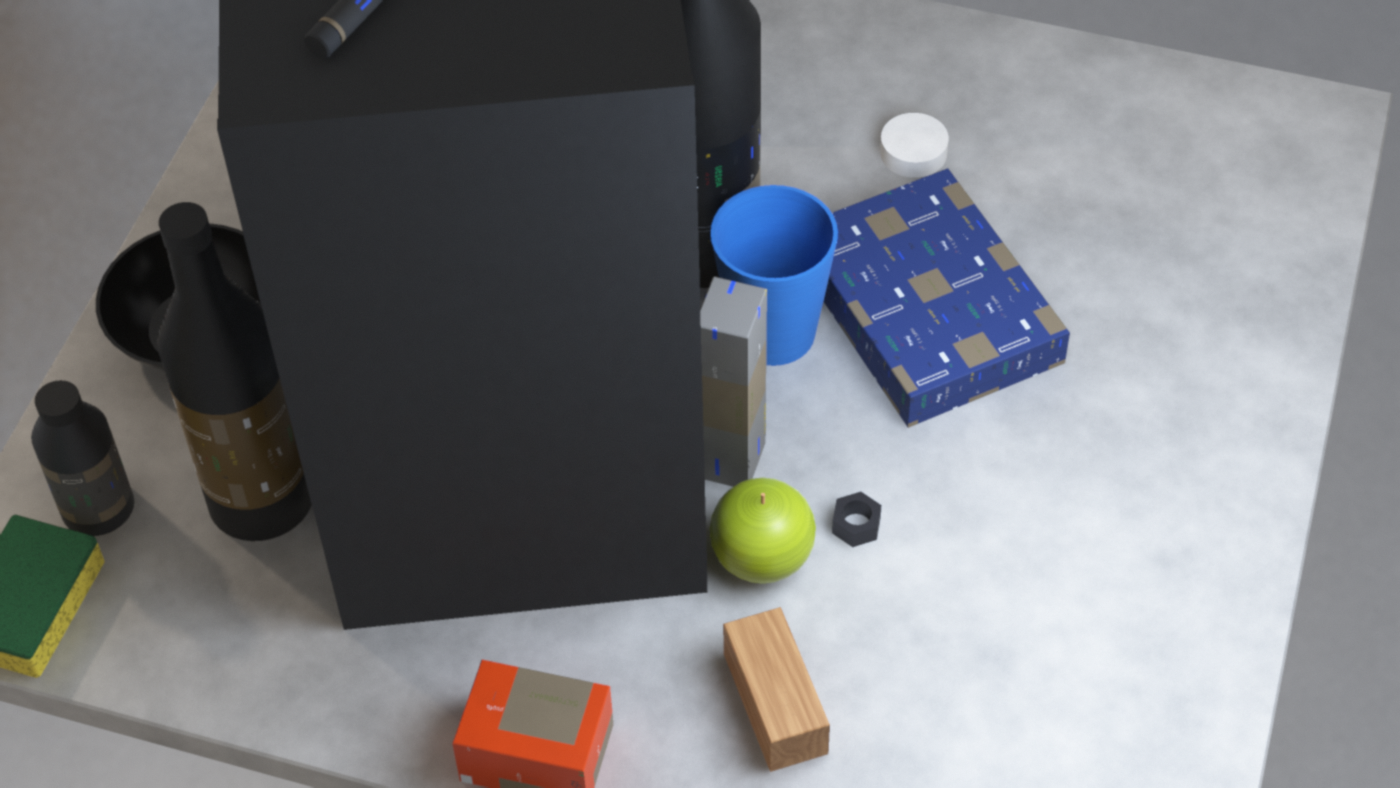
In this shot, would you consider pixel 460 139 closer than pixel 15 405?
Yes

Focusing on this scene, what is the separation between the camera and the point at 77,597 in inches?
66.66

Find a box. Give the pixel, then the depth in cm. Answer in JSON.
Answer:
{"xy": [937, 300], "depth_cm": 180.5}

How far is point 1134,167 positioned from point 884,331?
28.4cm

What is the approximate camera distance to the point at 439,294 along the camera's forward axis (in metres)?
1.414

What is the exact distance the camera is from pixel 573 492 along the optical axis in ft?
5.206

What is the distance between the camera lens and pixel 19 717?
256.3cm

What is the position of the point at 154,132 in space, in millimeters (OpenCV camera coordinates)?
(-680, -326, 3061)

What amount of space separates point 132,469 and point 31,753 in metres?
0.875

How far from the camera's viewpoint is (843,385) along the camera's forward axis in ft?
5.927

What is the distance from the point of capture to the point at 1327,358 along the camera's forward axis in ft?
5.952

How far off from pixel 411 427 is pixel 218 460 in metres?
0.207

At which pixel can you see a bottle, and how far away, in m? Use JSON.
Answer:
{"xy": [227, 389], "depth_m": 1.593}

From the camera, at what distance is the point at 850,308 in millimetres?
1802

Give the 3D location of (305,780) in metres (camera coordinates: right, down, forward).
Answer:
(-0.264, 0.258, 1.642)

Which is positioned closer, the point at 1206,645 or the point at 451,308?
the point at 451,308

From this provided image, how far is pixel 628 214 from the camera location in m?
1.377

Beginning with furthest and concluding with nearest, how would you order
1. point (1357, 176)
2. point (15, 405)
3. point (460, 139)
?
point (15, 405) → point (1357, 176) → point (460, 139)

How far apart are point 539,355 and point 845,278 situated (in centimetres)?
40.9
